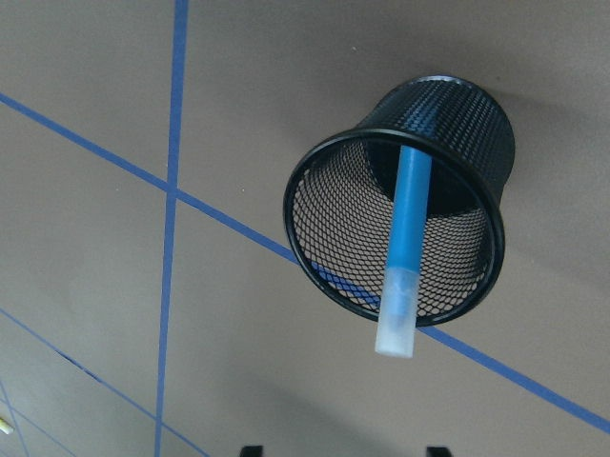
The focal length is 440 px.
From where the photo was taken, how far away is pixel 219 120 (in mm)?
308

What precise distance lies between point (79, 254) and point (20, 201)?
0.089 metres

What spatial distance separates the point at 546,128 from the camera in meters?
0.218

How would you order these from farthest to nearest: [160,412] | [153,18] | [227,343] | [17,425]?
1. [17,425]
2. [160,412]
3. [227,343]
4. [153,18]

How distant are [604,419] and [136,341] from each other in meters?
0.467

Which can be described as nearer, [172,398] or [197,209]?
[197,209]

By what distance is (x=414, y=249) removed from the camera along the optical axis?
0.193 meters

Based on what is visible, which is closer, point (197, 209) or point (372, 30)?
point (372, 30)

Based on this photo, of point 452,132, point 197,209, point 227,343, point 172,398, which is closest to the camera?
point 452,132

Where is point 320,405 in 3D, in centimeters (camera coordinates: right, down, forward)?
(1.5, 17.1, 42.1)

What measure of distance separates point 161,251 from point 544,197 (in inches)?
12.68

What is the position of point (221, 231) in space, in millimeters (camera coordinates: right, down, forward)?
(-69, 4, 364)

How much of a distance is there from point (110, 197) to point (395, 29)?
11.90 inches

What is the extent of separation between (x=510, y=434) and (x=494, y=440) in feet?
0.052

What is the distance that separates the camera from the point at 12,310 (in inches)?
26.09

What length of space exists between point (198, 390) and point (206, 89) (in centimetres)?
36.7

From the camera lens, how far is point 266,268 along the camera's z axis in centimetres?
36.1

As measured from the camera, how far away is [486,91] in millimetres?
222

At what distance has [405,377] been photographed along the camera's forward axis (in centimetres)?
35.0

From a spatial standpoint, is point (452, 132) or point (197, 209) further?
point (197, 209)

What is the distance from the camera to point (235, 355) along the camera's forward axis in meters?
0.445

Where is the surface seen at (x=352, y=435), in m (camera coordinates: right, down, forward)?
(0.045, 0.201, 0.422)

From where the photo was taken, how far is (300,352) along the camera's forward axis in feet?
1.298
